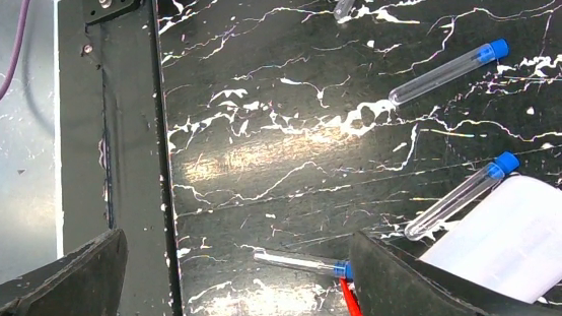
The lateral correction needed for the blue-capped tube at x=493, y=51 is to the right.
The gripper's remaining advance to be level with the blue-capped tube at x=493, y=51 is 174 mm.
